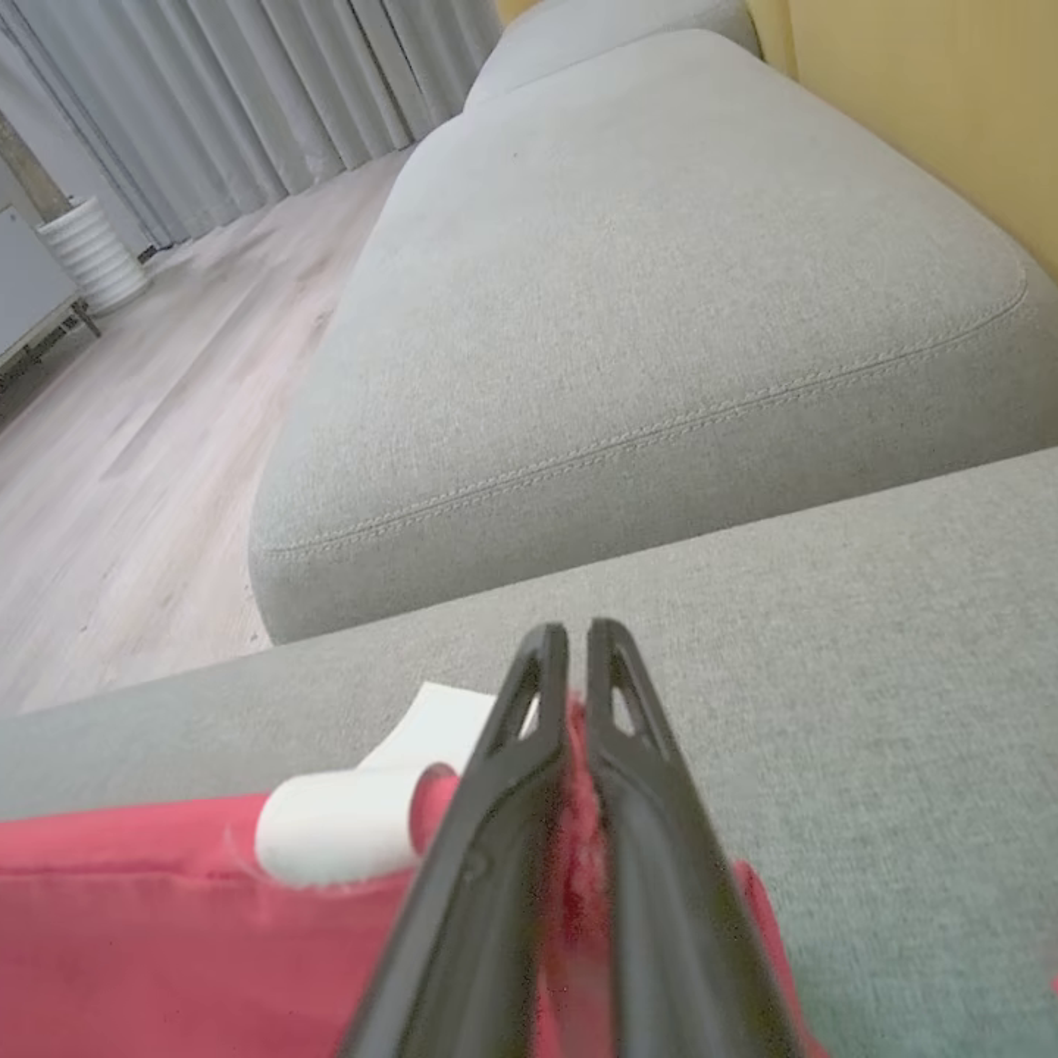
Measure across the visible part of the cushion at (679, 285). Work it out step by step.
Real size ≈ 49.9 cm
Endpoints: (301, 382), (973, 210)
Apparent size = √((973 - 301)² + (382 - 210)²) = 694 px
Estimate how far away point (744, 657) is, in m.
0.235
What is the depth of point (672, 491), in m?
0.418
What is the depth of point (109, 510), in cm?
147.3
